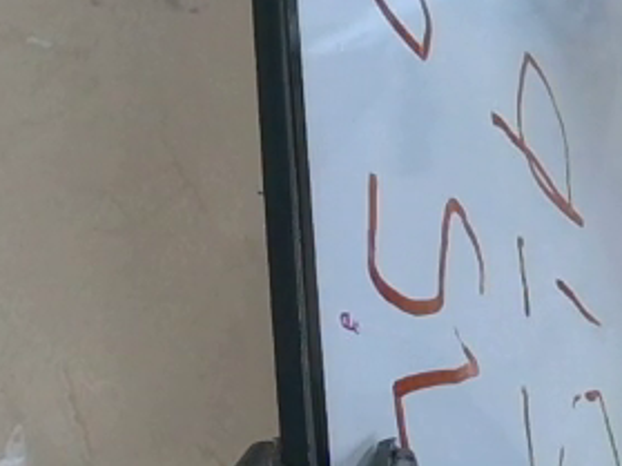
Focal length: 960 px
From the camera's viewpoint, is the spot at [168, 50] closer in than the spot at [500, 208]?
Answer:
no
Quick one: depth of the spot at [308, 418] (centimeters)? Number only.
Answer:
12.8
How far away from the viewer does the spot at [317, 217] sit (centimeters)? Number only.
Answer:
13.9
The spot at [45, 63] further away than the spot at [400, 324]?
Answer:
yes
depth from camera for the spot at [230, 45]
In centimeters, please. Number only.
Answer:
38.5
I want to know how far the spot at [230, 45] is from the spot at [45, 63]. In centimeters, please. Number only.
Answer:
7.0
